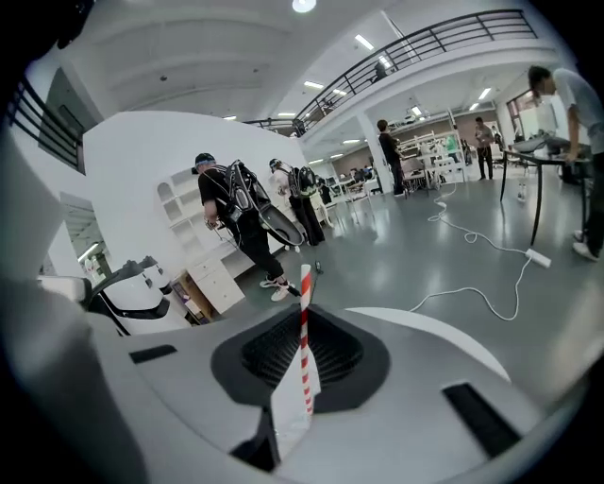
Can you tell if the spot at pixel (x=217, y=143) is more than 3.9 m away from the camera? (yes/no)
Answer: no
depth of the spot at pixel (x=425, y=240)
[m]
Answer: The depth is 1.339 m.
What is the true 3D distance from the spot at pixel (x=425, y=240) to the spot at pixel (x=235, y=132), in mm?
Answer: I'd say 3359 mm.
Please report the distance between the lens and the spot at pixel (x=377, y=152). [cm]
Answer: Maybe 330.8 cm.
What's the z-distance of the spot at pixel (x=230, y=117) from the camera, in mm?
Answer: Close to 5525 mm.
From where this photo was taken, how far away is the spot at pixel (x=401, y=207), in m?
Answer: Around 2.492 m.
